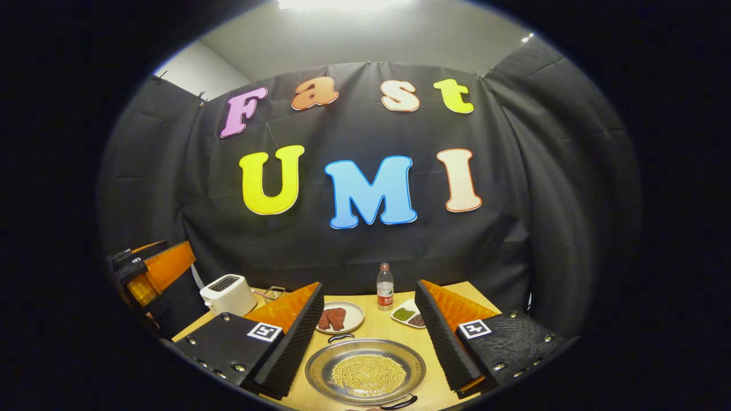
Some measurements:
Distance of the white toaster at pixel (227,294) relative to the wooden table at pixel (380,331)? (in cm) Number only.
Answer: 53.7
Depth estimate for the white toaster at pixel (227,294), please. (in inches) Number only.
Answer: 16.6
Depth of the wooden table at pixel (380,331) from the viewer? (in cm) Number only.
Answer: 48.6
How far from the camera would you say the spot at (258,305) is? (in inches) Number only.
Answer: 23.1
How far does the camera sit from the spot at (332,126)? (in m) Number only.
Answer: 0.760
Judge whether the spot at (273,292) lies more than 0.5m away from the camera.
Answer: yes
